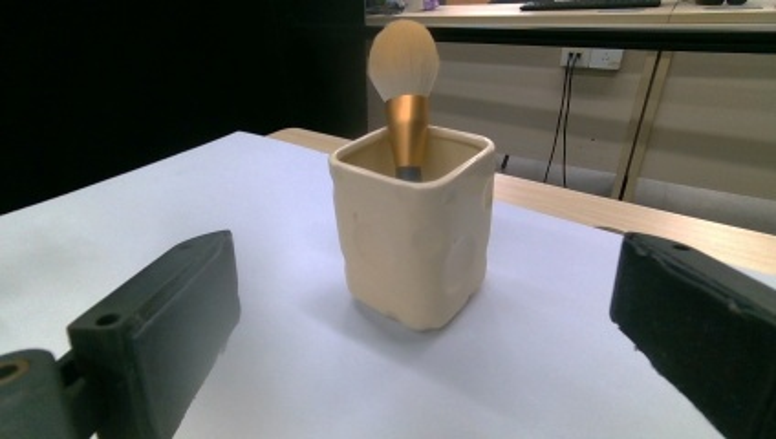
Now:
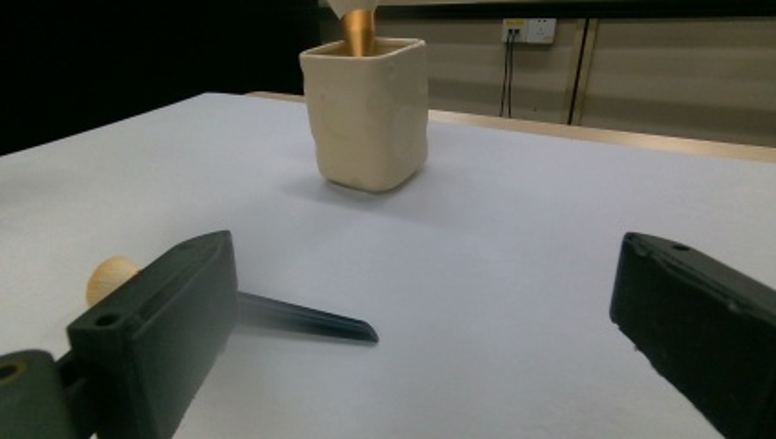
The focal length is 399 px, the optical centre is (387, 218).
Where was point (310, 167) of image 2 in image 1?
[338, 270]
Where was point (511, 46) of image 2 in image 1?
[571, 70]
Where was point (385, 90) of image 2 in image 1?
[439, 223]
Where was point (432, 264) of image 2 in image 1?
out of view
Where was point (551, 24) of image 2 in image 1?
[619, 50]
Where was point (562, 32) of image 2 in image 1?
[631, 57]
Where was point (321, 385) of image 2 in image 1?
out of view
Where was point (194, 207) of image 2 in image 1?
hidden
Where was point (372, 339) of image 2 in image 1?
out of view
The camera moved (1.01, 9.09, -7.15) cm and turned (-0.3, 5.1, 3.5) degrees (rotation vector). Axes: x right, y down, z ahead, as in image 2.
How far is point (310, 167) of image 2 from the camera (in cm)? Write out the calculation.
Match in image 1: (338, 270)
Lens distortion: small
Without the rotation = (338, 270) rotated by (0.3, -5.1, -3.5) degrees = (305, 273)
Disparity in y = 273 - 167 = 106 px
Pixels from centre = 273 - 218 = 55 px
Depth = (focal length * move down - pixels from centre * move ahead) / disparity = (399 * 9.09 - 55 * (-7.15)) / 106 = (3626.91 - (-393.25)) / 106 = 4020.16 / 106 = 37.9 cm
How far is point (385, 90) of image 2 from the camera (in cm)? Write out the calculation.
Match in image 1: (439, 223)
Lens distortion: small
Without the rotation = (439, 223) rotated by (0.3, -5.1, -3.5) degrees = (403, 219)
Disparity in y = 219 - 90 = 129 px
Pixels from centre = 219 - 218 = 1 px
Depth = (focal length * move down - pixels from centre * move ahead) / disparity = (399 * 9.09 - 1 * (-7.15)) / 129 = (3626.91 - (-7.15)) / 129 = 3634.06 / 129 = 28.2 cm
